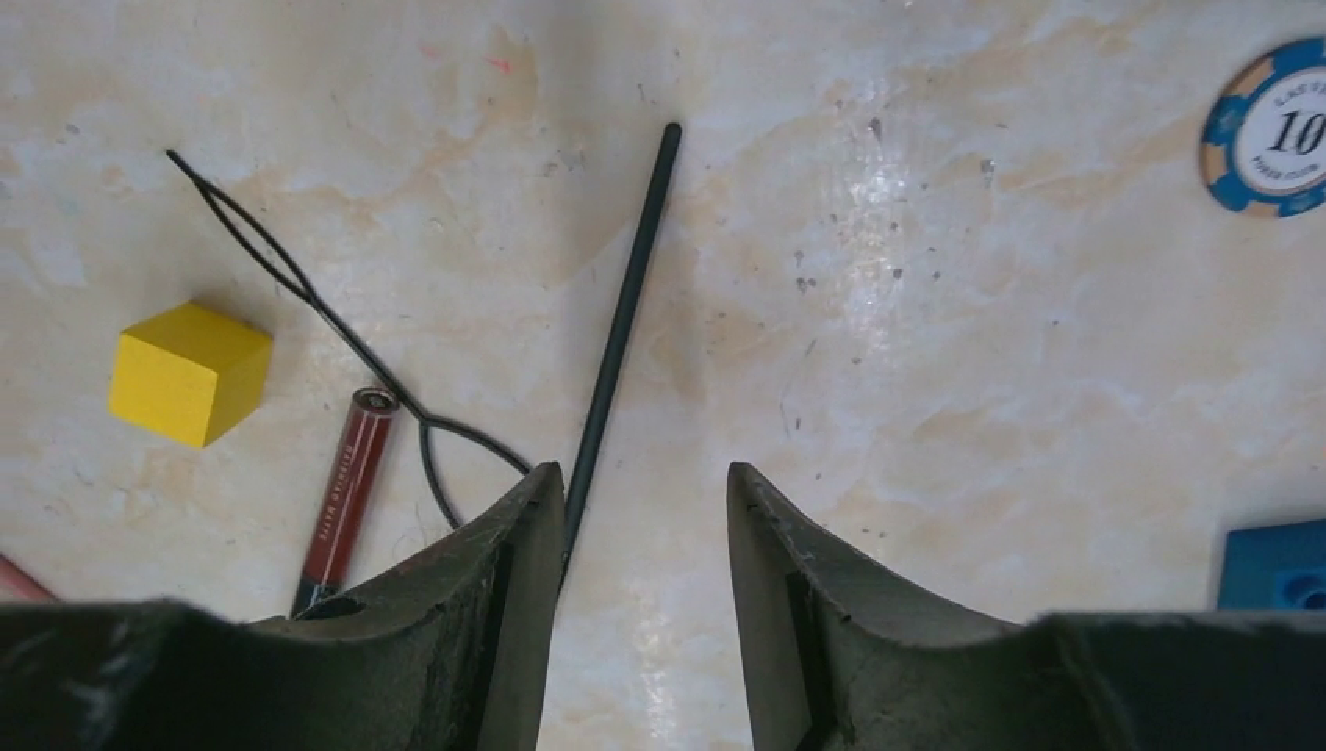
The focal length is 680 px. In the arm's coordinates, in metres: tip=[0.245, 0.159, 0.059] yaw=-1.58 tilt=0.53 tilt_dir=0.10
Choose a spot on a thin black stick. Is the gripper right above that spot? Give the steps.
Thin black stick: at (651, 215)
Spot straight below the gripper: (658, 396)
Gap right in the image ≈ -0.001 m
Gap up in the image ≈ 0.050 m
Image right, in the arm's axes = (cos(yaw), sin(yaw)) = (cos(-1.58), sin(-1.58)) = (-0.009, -1.000)
Image up, in the arm's axes = (-sin(yaw), cos(yaw)) = (1.000, -0.009)
Move = gap right * image right + gap up * image up = -0.001 * (-0.009, -1.000) + 0.050 * (1.000, -0.009) = (0.050, 0.001) m
Goal = tip + move = (0.245, 0.159) + (0.050, 0.001) = (0.295, 0.160) m
Distance to move = sqrt(0.050^2 + 0.001^2) = 0.050 m
Lined up (within 0.02 m)? 0.050 >= 0.02, so no
